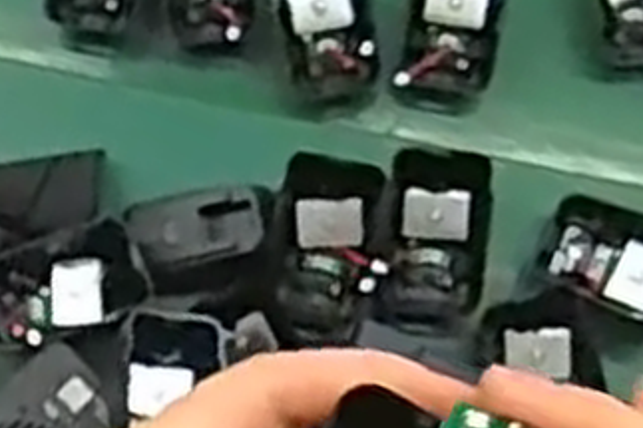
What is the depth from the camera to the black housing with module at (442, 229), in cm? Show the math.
Edge pixels: (450, 150), (430, 332)
Actual size across the line of sight ≈ 7.9 cm
Size in the image = √((450 - 430)² + (332 - 150)²) = 183 px
Focal length ≈ 1550 px
Depth = focal length × actual size / size in the image = 1550 × 7.9 / 183 = 66.9 cm
